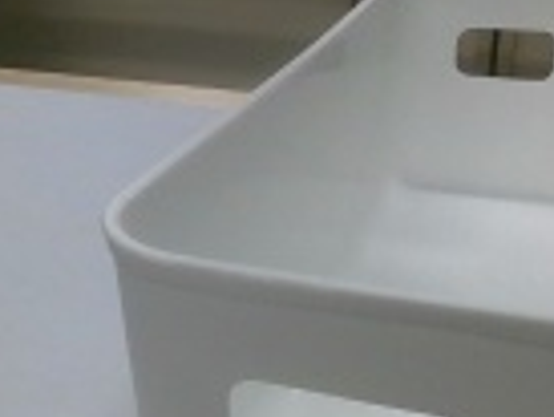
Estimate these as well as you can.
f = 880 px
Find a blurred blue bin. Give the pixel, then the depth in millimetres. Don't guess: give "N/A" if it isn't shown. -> N/A
What distance is the spot at (10, 362) from the camera at in millimetres? -> 283 mm, roughly.
Along the viewing direction, how far away is the spot at (143, 188) in millimetres? -> Somewhere near 169 mm.
If you measured from the camera, how much farther would the spot at (349, 232) be than the white bin located at (414, 305) in millimetres? Don't guess: give "N/A" if it isn't shown. -> Roughly 211 mm farther from the camera.
